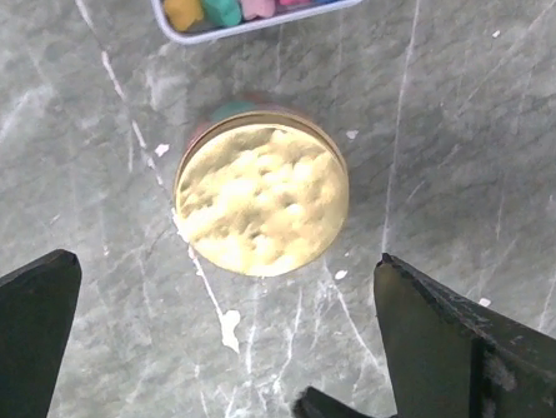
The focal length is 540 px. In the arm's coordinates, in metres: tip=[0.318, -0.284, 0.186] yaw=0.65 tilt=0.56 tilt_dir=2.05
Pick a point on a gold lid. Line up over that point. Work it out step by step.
Gold lid: at (264, 185)
Going straight down, the gripper lands at: (210, 162)
Gap right in the image ≈ 0.025 m
Gap up in the image ≈ -0.012 m
Image right, in the arm's axes = (cos(yaw), sin(yaw)) = (cos(0.65), sin(0.65)) = (0.796, 0.605)
Image up, in the arm's axes = (-sin(yaw), cos(yaw)) = (-0.605, 0.796)
Move = gap right × image right + gap up × image up = 0.025 × (0.796, 0.605) + (-0.012) × (-0.605, 0.796) = (0.027, 0.006) m
Target = tip + move = (0.318, -0.284) + (0.027, 0.006) = (0.345, -0.278) m
Distance to move = √(0.027² + 0.006²) = 0.028 m
Lined up to begin with (within 0.02 m)? 0.028 ≥ 0.02, so no
